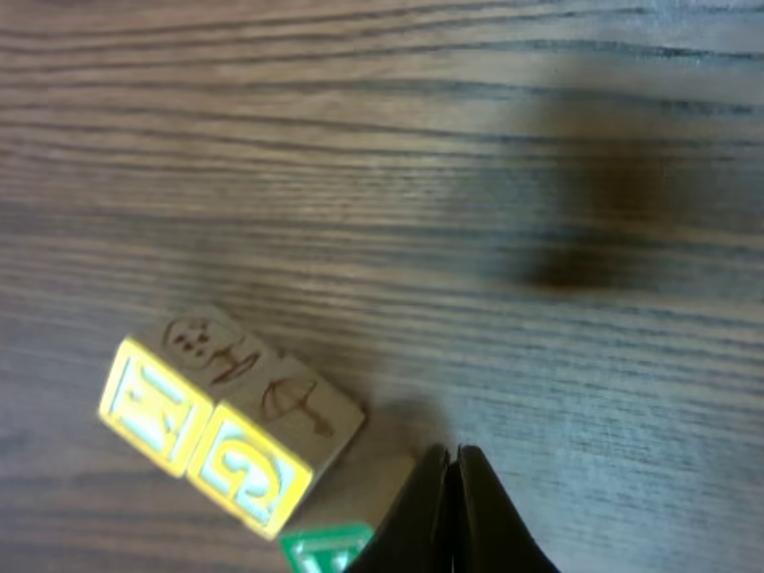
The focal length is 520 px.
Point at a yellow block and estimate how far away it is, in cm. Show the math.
Pixel: (244, 470)
Edge pixels: (201, 437), (294, 507)
Span in the image = √((294 - 201)² + (507 - 437)²) = 116 px
Real span ≈ 2.9 cm
Distance from the camera = focal length × real span / span in the image = 520 × 2.9 / 116 = 13.0 cm
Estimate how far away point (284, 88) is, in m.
0.129
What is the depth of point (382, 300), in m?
0.138
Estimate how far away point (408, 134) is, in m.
0.124
